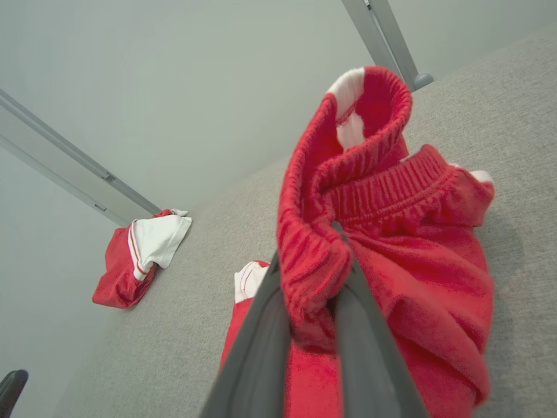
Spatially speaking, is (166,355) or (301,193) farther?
(166,355)

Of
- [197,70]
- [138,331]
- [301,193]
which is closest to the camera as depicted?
[301,193]

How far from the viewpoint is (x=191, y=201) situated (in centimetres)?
112.0

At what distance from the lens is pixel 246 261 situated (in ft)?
1.087

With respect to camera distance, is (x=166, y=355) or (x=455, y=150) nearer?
(x=455, y=150)

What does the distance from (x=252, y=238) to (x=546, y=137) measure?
29.4cm

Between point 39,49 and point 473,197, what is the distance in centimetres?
108.1

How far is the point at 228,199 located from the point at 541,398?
0.458 meters

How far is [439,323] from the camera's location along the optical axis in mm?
94

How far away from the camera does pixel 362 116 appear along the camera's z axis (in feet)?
0.408

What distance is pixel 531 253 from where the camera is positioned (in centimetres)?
14.7

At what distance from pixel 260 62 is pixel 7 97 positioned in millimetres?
863

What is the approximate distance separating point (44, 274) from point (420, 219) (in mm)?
1066

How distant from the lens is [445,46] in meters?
0.565

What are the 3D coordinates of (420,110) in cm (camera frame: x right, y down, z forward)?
(16.1, -11.2, 31.0)

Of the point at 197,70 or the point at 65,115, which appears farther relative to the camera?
the point at 65,115

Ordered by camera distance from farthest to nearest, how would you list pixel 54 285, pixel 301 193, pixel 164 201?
pixel 164 201 → pixel 54 285 → pixel 301 193

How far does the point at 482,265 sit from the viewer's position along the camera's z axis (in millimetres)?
136

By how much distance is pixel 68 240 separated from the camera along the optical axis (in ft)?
3.076

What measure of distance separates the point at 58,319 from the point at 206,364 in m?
0.824

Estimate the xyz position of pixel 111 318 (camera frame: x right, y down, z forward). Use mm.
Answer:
(-294, 193, 523)

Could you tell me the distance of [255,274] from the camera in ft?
0.910

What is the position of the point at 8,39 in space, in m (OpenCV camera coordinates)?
(-0.733, -0.462, 0.787)
